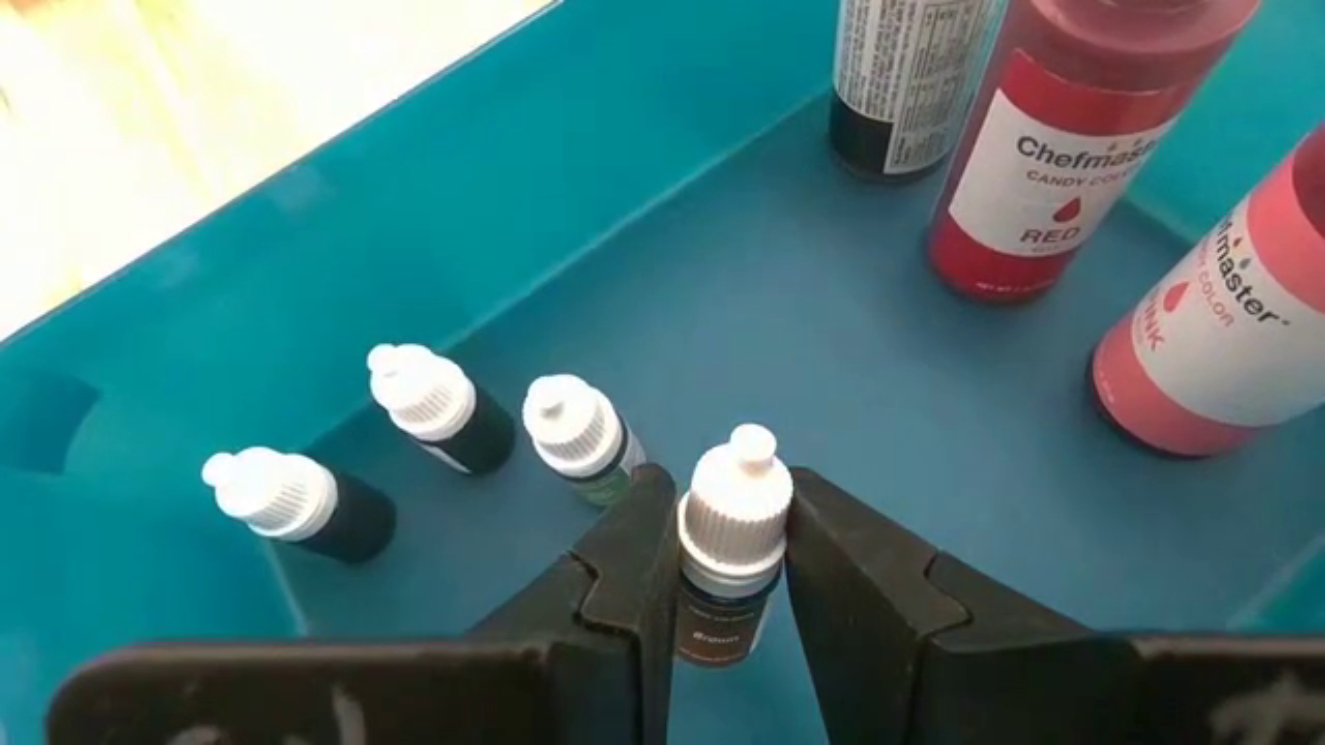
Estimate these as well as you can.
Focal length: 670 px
Approaching the white cap @ (274, 487) to sweep it over to the small white-capped dropper bottle @ (733, 505): come at it from the left or right, in camera terms?
a: left b: right
a
Which side of the white cap @ (274, 487) would you tap to send it toward the middle of the picture, left or right?
a: left b: right
a
